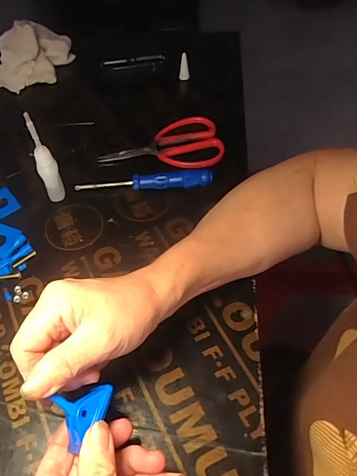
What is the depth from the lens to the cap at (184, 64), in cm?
54.4
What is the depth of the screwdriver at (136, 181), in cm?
43.1
